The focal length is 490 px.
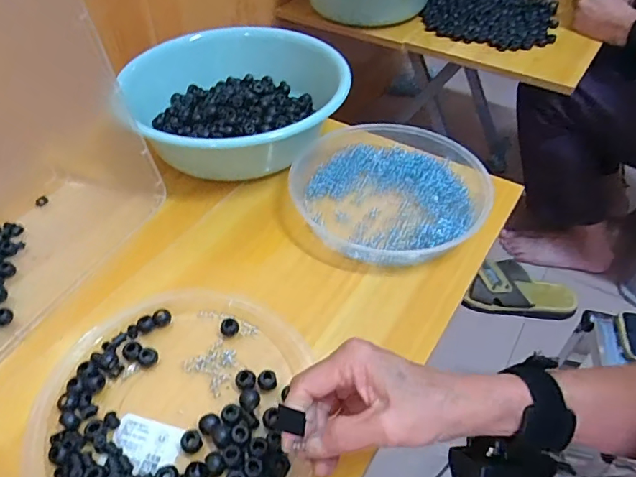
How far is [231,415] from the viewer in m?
0.402

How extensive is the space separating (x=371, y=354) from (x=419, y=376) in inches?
1.26

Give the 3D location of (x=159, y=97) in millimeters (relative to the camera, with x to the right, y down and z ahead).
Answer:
(-232, -206, 695)

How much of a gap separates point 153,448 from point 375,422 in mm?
205

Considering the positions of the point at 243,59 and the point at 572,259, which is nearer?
the point at 243,59

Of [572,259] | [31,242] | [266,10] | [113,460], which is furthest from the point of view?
[572,259]

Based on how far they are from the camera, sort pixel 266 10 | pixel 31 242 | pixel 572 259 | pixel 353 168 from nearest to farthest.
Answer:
pixel 31 242, pixel 353 168, pixel 266 10, pixel 572 259

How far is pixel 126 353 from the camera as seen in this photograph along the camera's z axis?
1.444ft

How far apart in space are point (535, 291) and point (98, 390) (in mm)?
923

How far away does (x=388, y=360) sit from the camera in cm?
31.7

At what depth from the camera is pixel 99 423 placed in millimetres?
396

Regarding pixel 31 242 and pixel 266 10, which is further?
pixel 266 10

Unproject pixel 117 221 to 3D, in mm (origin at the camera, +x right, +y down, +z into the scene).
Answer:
(-241, -20, 571)

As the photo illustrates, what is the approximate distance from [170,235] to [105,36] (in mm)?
374

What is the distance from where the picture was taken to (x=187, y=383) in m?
0.434

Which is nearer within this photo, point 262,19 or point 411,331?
point 411,331

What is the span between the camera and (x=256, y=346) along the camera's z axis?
0.459 metres

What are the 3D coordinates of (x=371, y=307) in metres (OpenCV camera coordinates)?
(0.051, 0.067, 0.491)

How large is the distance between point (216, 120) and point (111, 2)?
0.857 ft

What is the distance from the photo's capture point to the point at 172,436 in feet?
1.321

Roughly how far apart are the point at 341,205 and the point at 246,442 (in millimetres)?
302

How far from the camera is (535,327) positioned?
41.78 inches

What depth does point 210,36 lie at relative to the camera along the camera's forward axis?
2.263ft
